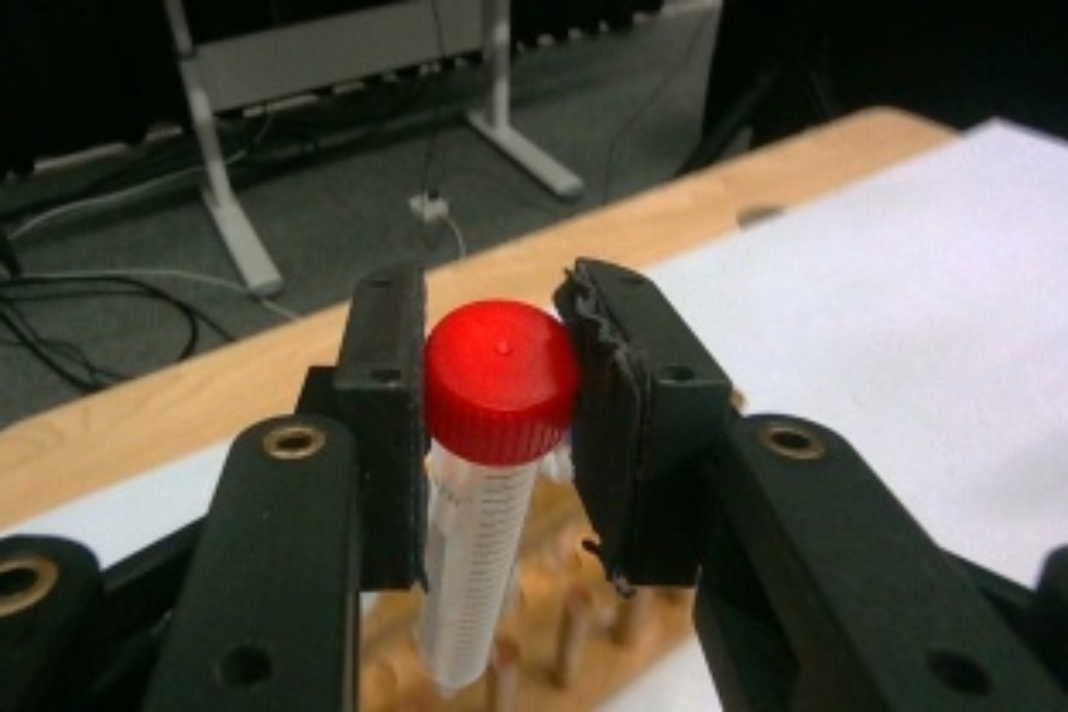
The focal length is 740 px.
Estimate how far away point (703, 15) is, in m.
2.647
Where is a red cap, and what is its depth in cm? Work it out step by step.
Location: (501, 367)
Opposite edges: (501, 302), (501, 463)
Size in the image = 463 - 302 = 161 px
True size ≈ 2.2 cm
Depth = focal length * true size / size in the image = 740 * 2.2 / 161 = 10.1 cm
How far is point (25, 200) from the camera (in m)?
1.825
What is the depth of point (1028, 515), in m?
0.332
